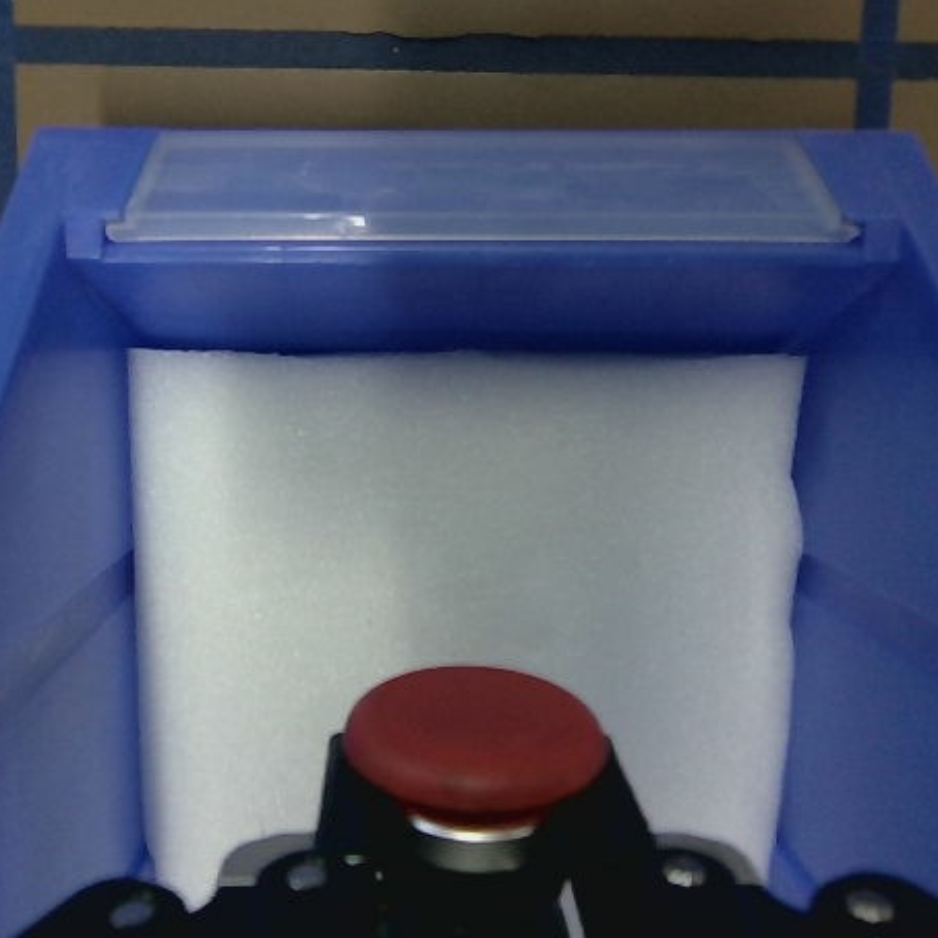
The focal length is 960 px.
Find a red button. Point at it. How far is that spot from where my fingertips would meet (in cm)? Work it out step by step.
Where the fingertips would meet: pixel (483, 789), depth ≈ 16.0 cm
Red button: pixel (475, 746), depth ≈ 13.5 cm
Ahead = object depth - fingertip depth = 13.5 - 16.0 = -2.5 cm
Right of the fingertips ≈ -0.3 cm
Down from the fingertips ≈ -1.5 cm
Straight-line distance = √(ahead² + right² + down²) = √((-2.5)² + (-0.3)² + (-1.5)²) = 2.9 cm
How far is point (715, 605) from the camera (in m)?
0.249
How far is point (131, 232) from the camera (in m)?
0.202
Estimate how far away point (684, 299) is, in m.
0.218
